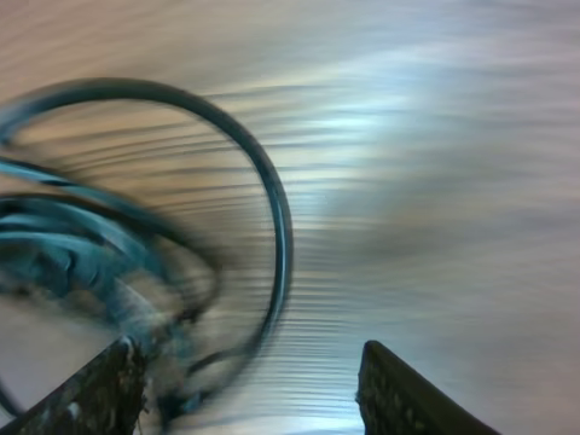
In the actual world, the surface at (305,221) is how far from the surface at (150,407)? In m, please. 0.138 metres.
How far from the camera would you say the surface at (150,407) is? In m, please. 0.214 metres.
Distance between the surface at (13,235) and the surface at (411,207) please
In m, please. 0.226 metres.
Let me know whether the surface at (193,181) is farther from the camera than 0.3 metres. No.
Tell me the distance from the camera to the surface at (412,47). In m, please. 0.169 metres.
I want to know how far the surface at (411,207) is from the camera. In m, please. 0.176 metres.
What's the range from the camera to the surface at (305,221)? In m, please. 0.186 metres.
